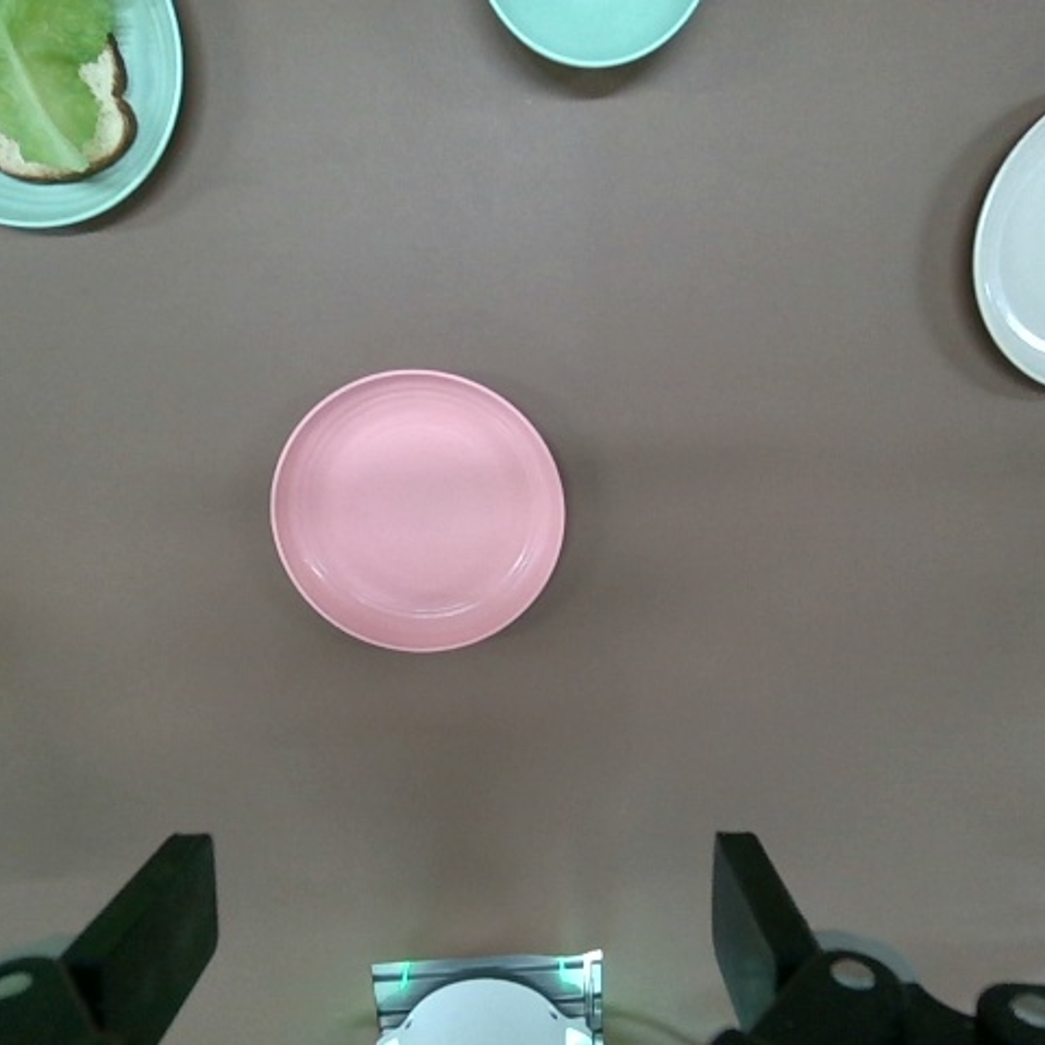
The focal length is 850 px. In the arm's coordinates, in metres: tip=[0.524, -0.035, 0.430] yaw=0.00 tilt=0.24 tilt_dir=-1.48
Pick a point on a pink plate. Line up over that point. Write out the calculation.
Pink plate: pixel (419, 512)
Spot straight below the gripper: (490, 423)
Error right in the image ≈ -0.052 m
Error up in the image ≈ -0.063 m
Image right, in the arm's axes = (cos(yaw), sin(yaw)) = (cos(0.00), sin(0.00)) = (1.000, 0.000)
Image up, in the arm's axes = (-sin(yaw), cos(yaw)) = (0.000, 1.000)
Move = error right × image right + error up × image up = -0.052 × (1.000, 0.000) + (-0.063) × (0.000, 1.000) = (-0.052, -0.063) m
New position = tip + move = (0.524, -0.035) + (-0.052, -0.063) = (0.472, -0.098) m
Distance to move = √((-0.052)² + (-0.063)²) = 0.082 m
Lined up already (within 0.02 m)? 0.082 ≥ 0.02, so no
